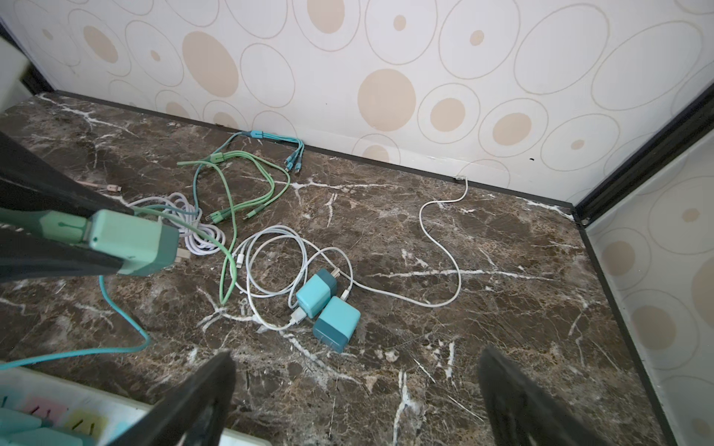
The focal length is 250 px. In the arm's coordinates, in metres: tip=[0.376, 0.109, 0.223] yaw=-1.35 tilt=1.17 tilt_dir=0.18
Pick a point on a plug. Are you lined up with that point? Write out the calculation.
Plug: pixel (131, 247)
Going straight down, the gripper lands at: (338, 414)
Gap right in the picture ≈ -0.134 m
Gap up in the picture ≈ 0.065 m
Picture right, in the arm's axes = (cos(yaw), sin(yaw)) = (cos(-1.35), sin(-1.35)) = (0.219, -0.976)
Picture up, in the arm's axes = (-sin(yaw), cos(yaw)) = (0.976, 0.219)
Move = gap right · picture right + gap up · picture up = -0.134 · (0.219, -0.976) + 0.065 · (0.976, 0.219) = (0.034, 0.145) m
Goal = tip + move = (0.376, 0.109) + (0.034, 0.145) = (0.410, 0.254) m
Distance to move = √(0.034² + 0.145²) = 0.149 m
Lined up (within 0.02 m)? 0.149 ≥ 0.02, so no
